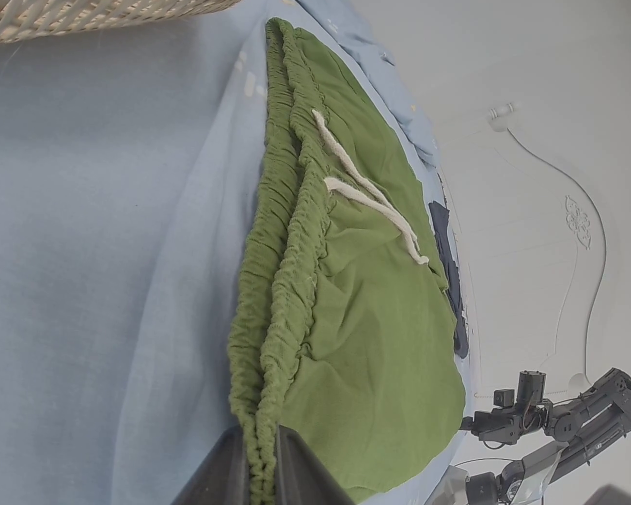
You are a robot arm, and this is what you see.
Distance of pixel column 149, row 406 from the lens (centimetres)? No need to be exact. 6 cm
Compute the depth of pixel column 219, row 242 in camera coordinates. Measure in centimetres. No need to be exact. 10 cm
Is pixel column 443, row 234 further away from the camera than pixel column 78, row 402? Yep
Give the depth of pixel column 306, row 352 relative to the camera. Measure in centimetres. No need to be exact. 10 cm
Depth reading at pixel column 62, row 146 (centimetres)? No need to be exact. 6 cm
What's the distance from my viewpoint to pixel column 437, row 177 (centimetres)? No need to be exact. 116 cm
